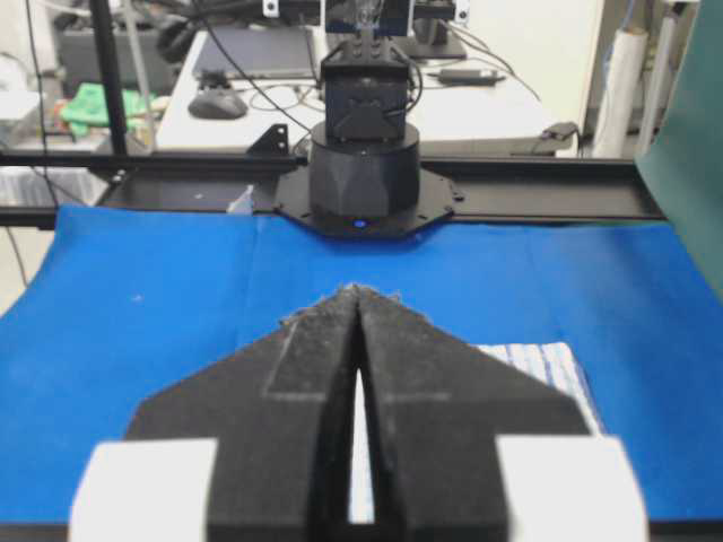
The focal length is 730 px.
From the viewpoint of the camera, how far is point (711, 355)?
23.92 inches

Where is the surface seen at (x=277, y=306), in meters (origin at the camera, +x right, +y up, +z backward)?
(-0.069, -0.022, -0.632)

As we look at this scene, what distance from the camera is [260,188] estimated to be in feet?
2.749

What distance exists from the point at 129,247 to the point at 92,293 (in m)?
0.080

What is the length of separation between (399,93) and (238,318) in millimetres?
265

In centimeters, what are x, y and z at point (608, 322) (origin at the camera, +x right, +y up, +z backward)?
(21.9, -3.6, -64.1)

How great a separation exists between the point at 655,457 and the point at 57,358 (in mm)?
441

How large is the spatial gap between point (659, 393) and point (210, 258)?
40.8 centimetres

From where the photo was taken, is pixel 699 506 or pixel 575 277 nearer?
pixel 699 506

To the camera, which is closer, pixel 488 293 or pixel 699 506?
pixel 699 506

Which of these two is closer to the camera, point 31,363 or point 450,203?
point 31,363

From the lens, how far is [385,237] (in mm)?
730

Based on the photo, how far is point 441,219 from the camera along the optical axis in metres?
0.773

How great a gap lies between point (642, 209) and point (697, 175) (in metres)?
0.097

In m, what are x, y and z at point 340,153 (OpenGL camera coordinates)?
(-0.016, 0.127, -0.724)

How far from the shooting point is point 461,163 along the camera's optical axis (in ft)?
2.940

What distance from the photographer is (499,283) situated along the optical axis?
2.251 ft

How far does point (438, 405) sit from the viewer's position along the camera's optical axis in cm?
8.0

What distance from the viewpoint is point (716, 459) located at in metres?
0.505

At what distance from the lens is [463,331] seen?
61.6 cm

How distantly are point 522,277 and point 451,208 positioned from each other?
128mm
